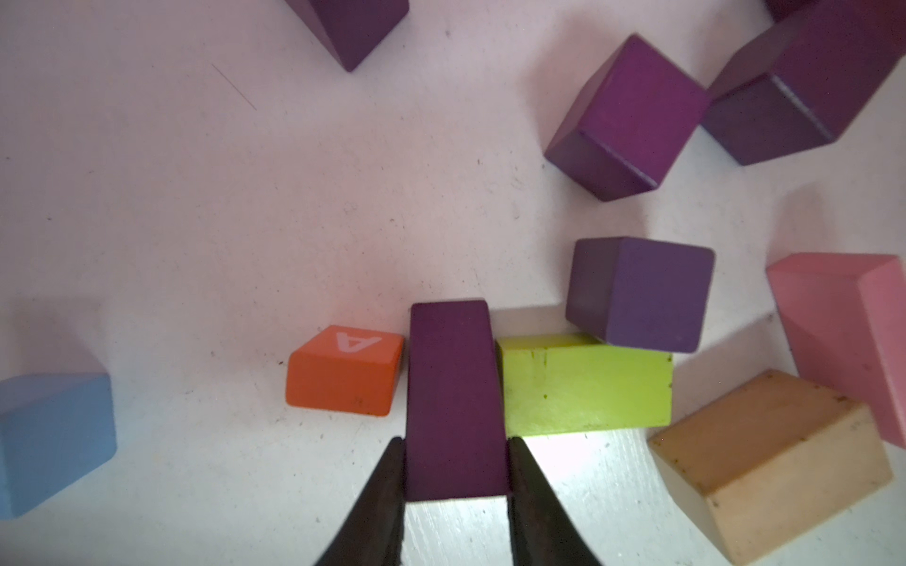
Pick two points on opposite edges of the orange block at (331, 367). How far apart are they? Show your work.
True size ~ 3.0 cm
Edges: (288, 362), (396, 375)
Size in the image = sqrt((396 - 288)**2 + (375 - 362)**2) = 109 px
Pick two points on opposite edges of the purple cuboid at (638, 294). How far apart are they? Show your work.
True size ~ 3.0 cm
Edges: (631, 347), (646, 239)
Size in the image = sqrt((646 - 631)**2 + (347 - 239)**2) = 109 px
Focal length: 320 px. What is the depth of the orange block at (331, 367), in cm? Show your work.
Depth = focal length * true size / size in the image = 320 * 3.0 / 109 = 8.8 cm
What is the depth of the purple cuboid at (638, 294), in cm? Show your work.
Depth = focal length * true size / size in the image = 320 * 3.0 / 109 = 8.8 cm
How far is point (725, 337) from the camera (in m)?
0.127
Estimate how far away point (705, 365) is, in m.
0.128
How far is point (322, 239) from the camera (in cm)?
11.5
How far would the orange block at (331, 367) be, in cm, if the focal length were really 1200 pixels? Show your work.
Depth = focal length * true size / size in the image = 1200 * 3.0 / 109 = 33.0 cm
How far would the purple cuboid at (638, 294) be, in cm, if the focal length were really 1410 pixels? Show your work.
Depth = focal length * true size / size in the image = 1410 * 3.0 / 109 = 38.8 cm
